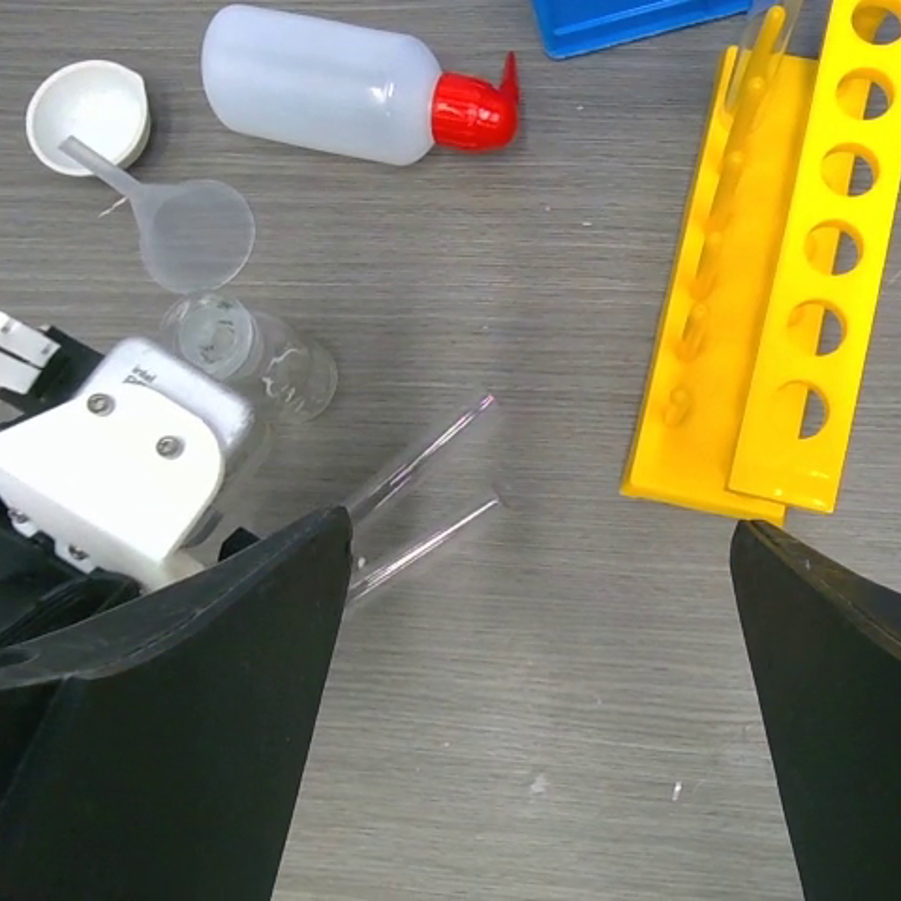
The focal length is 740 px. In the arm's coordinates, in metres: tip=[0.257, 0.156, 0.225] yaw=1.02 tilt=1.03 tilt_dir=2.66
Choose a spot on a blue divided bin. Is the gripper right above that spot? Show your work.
Blue divided bin: at (571, 32)
Spot straight below the gripper: (589, 554)
Offset right in the image ~ -0.008 m
Offset up in the image ~ 0.261 m
Image right, in the arm's axes = (cos(yaw), sin(yaw)) = (cos(1.02), sin(1.02)) = (0.523, 0.852)
Image up, in the arm's axes = (-sin(yaw), cos(yaw)) = (-0.852, 0.523)
Move = offset right * image right + offset up * image up = -0.008 * (0.523, 0.852) + 0.261 * (-0.852, 0.523) = (-0.227, 0.130) m
Target = tip + move = (0.257, 0.156) + (-0.227, 0.130) = (0.030, 0.286) m
Length of the move = sqrt((-0.227)**2 + 0.130**2) = 0.262 m
Lined up (within 0.02 m)? 0.262 >= 0.02, so no
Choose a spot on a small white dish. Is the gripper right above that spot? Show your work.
Small white dish: at (94, 102)
Spot straight below the gripper: (589, 554)
Offset right in the image ~ -0.262 m
Offset up in the image ~ 0.234 m
Image right, in the arm's axes = (cos(yaw), sin(yaw)) = (cos(1.02), sin(1.02)) = (0.523, 0.852)
Image up, in the arm's axes = (-sin(yaw), cos(yaw)) = (-0.852, 0.523)
Move = offset right * image right + offset up * image up = -0.262 * (0.523, 0.852) + 0.234 * (-0.852, 0.523) = (-0.336, -0.101) m
Target = tip + move = (0.257, 0.156) + (-0.336, -0.101) = (-0.079, 0.055) m
Length of the move = sqrt((-0.336)**2 + (-0.101)**2) = 0.351 m
Lined up (within 0.02 m)? 0.351 >= 0.02, so no
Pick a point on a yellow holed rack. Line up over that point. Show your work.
Yellow holed rack: at (733, 252)
Spot straight below the gripper: (589, 554)
Offset right in the image ~ 0.069 m
Offset up in the image ~ 0.140 m
Image right, in the arm's axes = (cos(yaw), sin(yaw)) = (cos(1.02), sin(1.02)) = (0.523, 0.852)
Image up, in the arm's axes = (-sin(yaw), cos(yaw)) = (-0.852, 0.523)
Move = offset right * image right + offset up * image up = 0.069 * (0.523, 0.852) + 0.140 * (-0.852, 0.523) = (-0.083, 0.132) m
Target = tip + move = (0.257, 0.156) + (-0.083, 0.132) = (0.174, 0.288) m
Length of the move = sqrt((-0.083)**2 + 0.132**2) = 0.156 m
Lined up before moving (within 0.02 m)? 0.156 >= 0.02, so no
